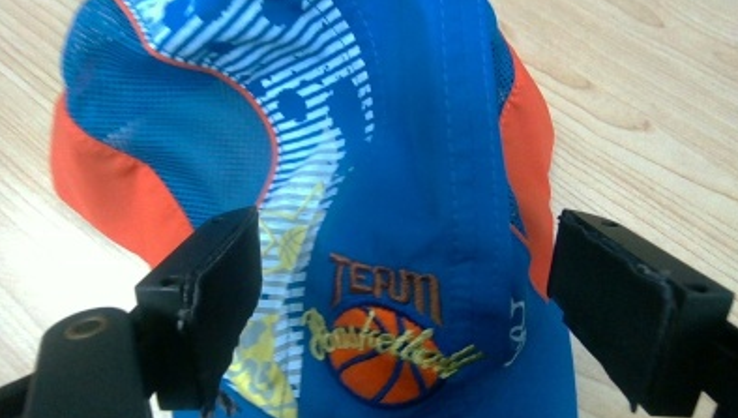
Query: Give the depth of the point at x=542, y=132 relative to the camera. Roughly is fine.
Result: ~17 centimetres
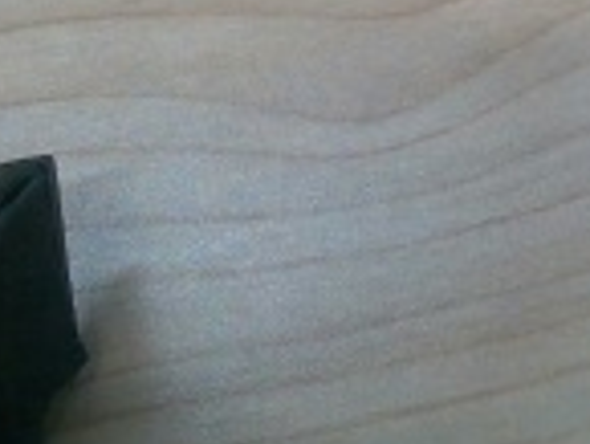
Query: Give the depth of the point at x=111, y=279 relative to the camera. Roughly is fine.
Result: ~11 centimetres
